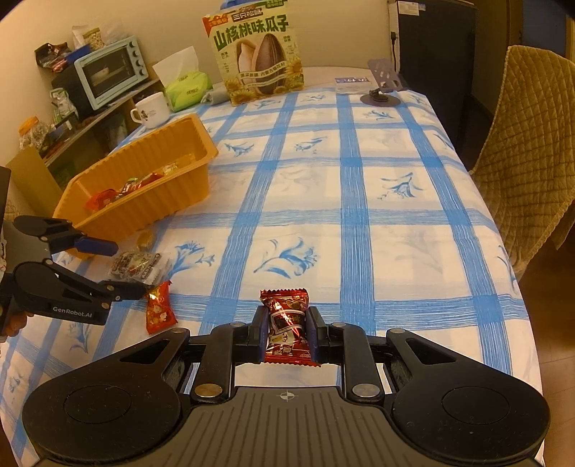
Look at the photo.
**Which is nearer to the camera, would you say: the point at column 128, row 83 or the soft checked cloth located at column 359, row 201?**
The soft checked cloth located at column 359, row 201 is closer.

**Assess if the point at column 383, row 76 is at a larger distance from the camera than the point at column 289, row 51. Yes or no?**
No.

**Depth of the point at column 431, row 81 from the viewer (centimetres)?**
72.8 centimeters.

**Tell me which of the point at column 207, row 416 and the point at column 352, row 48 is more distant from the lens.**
The point at column 352, row 48 is the farther one.

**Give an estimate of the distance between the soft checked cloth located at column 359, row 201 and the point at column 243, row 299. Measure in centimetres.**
About 16.3 centimeters, straight-line.

